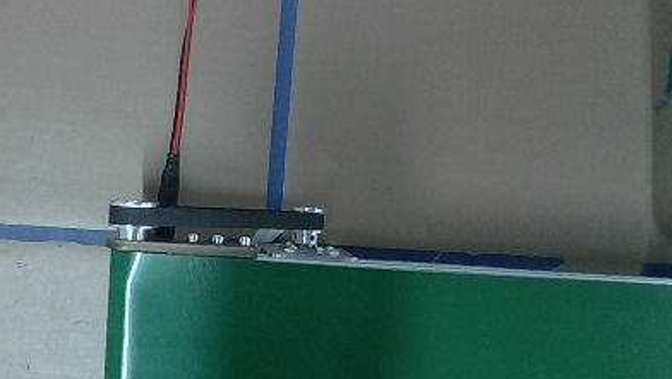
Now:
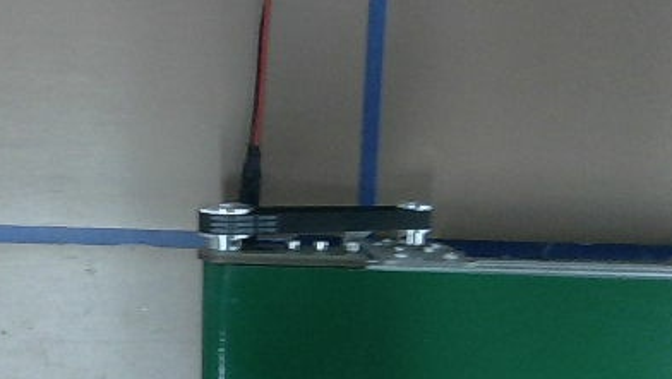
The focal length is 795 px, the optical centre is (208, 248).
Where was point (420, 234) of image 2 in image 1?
[314, 234]
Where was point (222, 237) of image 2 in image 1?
[128, 227]
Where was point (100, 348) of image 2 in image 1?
[27, 337]
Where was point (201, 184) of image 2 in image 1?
[125, 188]
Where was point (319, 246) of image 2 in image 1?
[217, 239]
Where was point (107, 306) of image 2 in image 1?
[35, 297]
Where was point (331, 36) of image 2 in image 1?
[243, 62]
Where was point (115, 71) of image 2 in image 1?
[50, 85]
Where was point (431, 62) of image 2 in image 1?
[332, 88]
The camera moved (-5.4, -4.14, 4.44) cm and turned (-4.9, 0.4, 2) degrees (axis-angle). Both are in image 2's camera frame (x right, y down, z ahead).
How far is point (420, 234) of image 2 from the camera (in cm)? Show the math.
In image 1: (314, 234)
Lens distortion: small
With the camera's turn undone = (314, 234) rotated by (4.9, -0.4, -2) degrees = (307, 162)
Shift in x = 307 - 420 = -113 px
Pixels from centre = 307 - 208 = 99 px
Depth = (focal length * move right - pixels from centre * move ahead) / shift = (795 * (-5.4) - 99 * 4.44) / (-113) = (-4293 - 439.56) / (-113) = -4732.56 / (-113) = 41.9 cm
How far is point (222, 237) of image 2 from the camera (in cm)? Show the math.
In image 1: (128, 227)
Lens distortion: small
With the camera's turn undone = (128, 227) rotated by (4.9, -0.4, -2) degrees = (120, 162)
Shift in x = 120 - 222 = -102 px
Pixels from centre = 120 - 208 = -88 px
Depth = (focal length * move right - pixels from centre * move ahead) / shift = (795 * (-5.4) - (-88) * 4.44) / (-102) = (-4293 - (-390.72)) / (-102) = -3902.28 / (-102) = 38.3 cm
